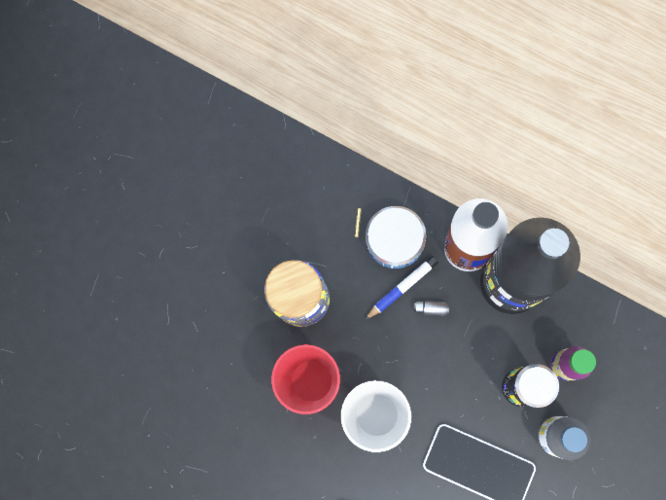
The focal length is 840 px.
### Need the closer of the spot at x=561, y=356 and the spot at x=117, y=108 to the camera.
the spot at x=561, y=356

### Give me the range from the camera to the phone located at x=479, y=467. (in inches)
45.1 inches

### How far away from the viewer does the marker located at x=403, y=286 sit? (in inches)
46.9 inches

### Of the plug located at x=432, y=307 and the spot at x=523, y=236, which sits deeper in the scene?
the plug located at x=432, y=307

### Say the depth of the can located at x=395, y=236. (in inches)
46.5 inches

### Estimate how far from the lens the spot at x=347, y=411 is. (in inches)
43.4 inches

